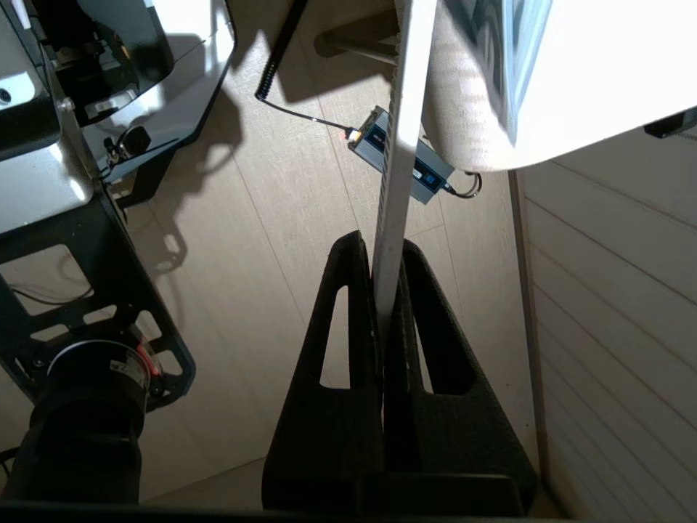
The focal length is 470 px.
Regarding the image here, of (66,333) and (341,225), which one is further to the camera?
(341,225)

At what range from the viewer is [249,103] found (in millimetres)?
918

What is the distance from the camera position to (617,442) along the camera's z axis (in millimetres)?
1052

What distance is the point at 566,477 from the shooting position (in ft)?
4.807

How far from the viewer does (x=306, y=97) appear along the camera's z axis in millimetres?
957

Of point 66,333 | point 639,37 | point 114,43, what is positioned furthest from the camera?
point 114,43

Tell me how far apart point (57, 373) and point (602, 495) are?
1343 millimetres

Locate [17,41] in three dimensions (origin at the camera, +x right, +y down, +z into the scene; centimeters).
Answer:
(-23.5, -15.7, 32.4)

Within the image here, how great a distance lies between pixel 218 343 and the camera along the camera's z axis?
1.144 metres

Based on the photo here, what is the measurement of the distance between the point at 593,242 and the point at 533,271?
313 mm

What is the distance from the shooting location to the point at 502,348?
135.7 centimetres

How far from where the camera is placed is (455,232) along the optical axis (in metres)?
1.164

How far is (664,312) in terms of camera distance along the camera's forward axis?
75.0 centimetres

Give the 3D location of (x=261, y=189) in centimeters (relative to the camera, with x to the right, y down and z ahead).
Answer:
(-18.5, -15.5, 99.6)

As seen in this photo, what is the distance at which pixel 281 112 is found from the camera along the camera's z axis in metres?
0.940

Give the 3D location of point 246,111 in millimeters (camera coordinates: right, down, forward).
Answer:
(-202, -297, 922)

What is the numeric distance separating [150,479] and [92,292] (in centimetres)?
113.1

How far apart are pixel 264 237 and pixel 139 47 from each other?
499 millimetres

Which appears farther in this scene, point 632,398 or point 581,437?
point 581,437

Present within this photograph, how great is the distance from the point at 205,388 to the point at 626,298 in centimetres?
96.9

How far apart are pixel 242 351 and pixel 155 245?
1.137ft

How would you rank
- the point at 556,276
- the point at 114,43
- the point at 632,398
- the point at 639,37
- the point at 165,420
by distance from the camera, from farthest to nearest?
the point at 165,420, the point at 556,276, the point at 632,398, the point at 114,43, the point at 639,37

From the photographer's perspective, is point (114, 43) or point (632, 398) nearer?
point (114, 43)
